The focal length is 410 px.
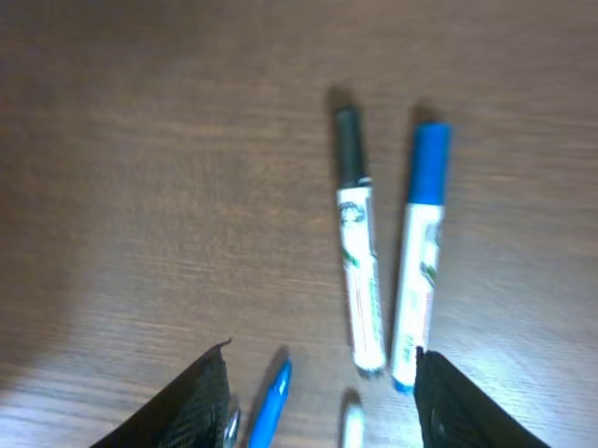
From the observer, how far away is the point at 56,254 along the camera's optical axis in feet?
0.762

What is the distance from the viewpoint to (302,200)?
8.39 inches

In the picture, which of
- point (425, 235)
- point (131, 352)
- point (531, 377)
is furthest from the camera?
point (131, 352)

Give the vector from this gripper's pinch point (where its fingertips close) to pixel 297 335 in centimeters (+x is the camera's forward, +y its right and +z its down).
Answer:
(13.0, -0.6, 2.7)

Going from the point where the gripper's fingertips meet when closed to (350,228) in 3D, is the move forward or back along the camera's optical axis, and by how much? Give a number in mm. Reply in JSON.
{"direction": "forward", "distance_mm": 103}

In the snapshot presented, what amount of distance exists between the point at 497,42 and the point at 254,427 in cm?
24.1

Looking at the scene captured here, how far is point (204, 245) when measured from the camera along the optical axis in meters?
0.222

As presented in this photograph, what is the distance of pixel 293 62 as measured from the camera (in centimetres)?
20.3

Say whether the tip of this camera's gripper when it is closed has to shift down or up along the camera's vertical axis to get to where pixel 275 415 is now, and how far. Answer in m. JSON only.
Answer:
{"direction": "down", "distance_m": 0.071}

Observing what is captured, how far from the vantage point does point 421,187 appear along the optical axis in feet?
0.628

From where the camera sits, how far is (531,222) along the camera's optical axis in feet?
0.663

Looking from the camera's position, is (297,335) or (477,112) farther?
(297,335)

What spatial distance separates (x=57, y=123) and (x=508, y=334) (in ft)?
0.875

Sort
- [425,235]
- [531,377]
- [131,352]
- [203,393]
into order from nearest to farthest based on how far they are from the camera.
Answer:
[203,393]
[425,235]
[531,377]
[131,352]

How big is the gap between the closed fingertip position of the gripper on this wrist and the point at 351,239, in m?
0.109

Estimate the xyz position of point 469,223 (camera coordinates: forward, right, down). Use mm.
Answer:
(206, 89, 0)

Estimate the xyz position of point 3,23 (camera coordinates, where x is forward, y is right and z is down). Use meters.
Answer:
(0.215, -0.151, -0.103)

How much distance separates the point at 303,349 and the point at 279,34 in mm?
167

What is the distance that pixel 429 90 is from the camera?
7.79 inches

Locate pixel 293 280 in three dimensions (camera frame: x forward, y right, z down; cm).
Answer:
(22.0, -0.3, 3.1)

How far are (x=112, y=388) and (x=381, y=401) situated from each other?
156 mm

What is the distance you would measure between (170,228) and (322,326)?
0.098 m

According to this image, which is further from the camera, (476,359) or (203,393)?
(476,359)

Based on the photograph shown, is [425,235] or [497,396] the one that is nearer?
[425,235]

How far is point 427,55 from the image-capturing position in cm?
19.5

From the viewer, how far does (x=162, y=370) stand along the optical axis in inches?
9.31

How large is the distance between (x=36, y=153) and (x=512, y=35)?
0.253m
